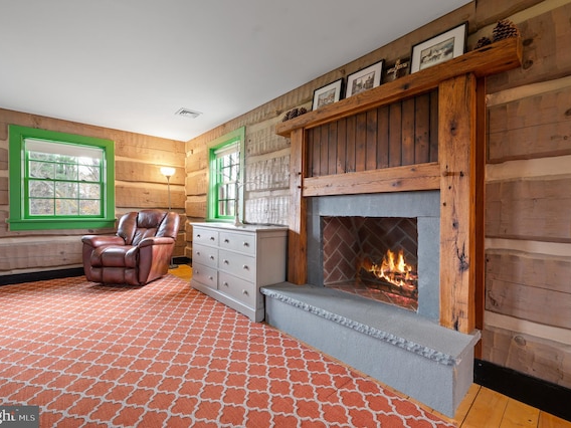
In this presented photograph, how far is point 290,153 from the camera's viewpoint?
10.7ft

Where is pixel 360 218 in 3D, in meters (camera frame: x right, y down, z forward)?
(0.78, 0.05, 2.93)

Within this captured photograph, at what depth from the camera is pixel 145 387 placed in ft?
5.64

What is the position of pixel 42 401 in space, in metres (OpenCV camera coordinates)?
(-1.33, 1.03, 1.59)

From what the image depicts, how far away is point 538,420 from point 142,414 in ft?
6.77

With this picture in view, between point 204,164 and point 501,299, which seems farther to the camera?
point 204,164

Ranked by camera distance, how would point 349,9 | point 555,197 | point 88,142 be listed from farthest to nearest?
point 88,142 → point 349,9 → point 555,197

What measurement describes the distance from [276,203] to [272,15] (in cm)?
188

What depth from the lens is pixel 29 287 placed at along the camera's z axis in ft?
12.7

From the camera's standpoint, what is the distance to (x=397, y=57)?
2.25 meters

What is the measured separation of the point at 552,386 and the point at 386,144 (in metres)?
1.74

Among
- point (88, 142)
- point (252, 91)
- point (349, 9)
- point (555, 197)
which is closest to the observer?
point (555, 197)

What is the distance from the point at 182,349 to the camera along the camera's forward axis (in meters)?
2.18

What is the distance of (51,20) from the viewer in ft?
7.06

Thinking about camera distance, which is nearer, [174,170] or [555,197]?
[555,197]

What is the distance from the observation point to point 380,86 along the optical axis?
208cm

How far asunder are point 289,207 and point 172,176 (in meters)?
3.33

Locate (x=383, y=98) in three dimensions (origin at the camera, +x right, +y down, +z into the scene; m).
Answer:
(0.73, -0.85, 2.08)

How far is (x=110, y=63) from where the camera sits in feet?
9.08

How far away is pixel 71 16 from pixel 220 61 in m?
1.11

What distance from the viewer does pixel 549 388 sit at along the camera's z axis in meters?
1.50

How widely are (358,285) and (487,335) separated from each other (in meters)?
1.17

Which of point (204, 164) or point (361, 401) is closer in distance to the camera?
point (361, 401)
